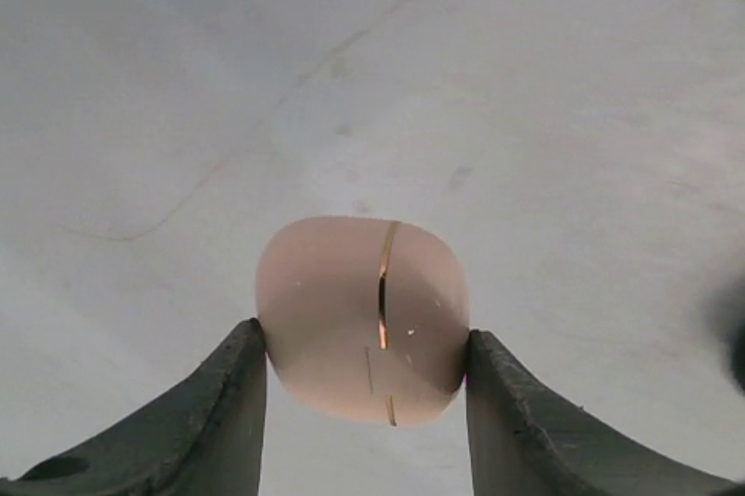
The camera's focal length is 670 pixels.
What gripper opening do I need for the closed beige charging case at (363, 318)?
4.2 cm
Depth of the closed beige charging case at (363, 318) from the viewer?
12.8 cm
